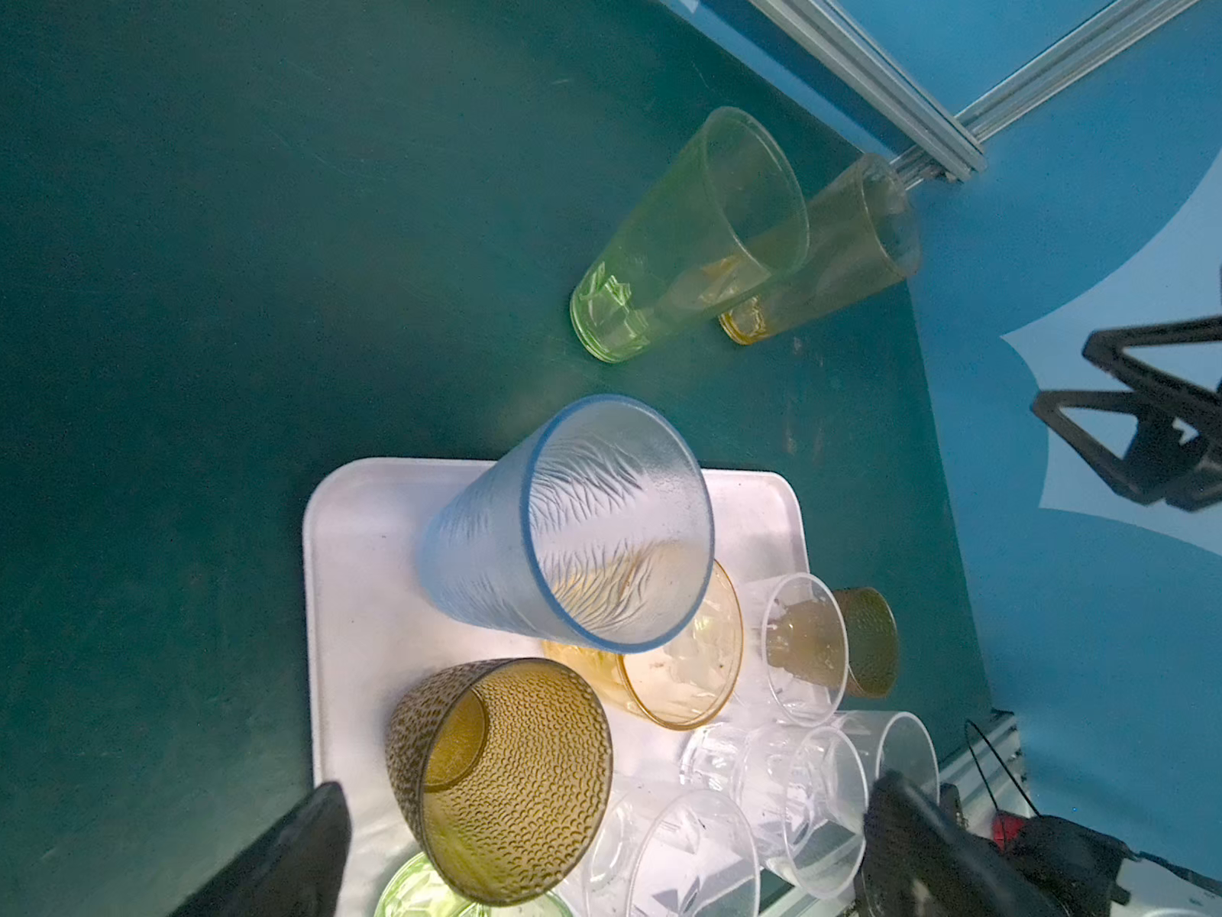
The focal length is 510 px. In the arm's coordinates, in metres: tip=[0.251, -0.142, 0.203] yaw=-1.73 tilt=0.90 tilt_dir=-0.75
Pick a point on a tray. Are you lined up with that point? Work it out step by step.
Tray: pixel (380, 638)
Where the gripper would land if lowered vertically: (429, 729)
Gap right in the image: about 0.001 m
Gap up in the image: about 0.029 m
Image right, in the arm's axes = (cos(yaw), sin(yaw)) = (cos(-1.73), sin(-1.73)) = (-0.159, -0.987)
Image up, in the arm's axes = (-sin(yaw), cos(yaw)) = (0.987, -0.159)
Move = gap right * image right + gap up * image up = 0.001 * (-0.159, -0.987) + 0.029 * (0.987, -0.159) = (0.028, -0.006) m
New position = tip + move = (0.251, -0.142) + (0.028, -0.006) = (0.279, -0.148) m
Distance to move = sqrt(0.028^2 + (-0.006)^2) = 0.029 m
Lined up (within 0.02 m)? 0.029 >= 0.02, so no
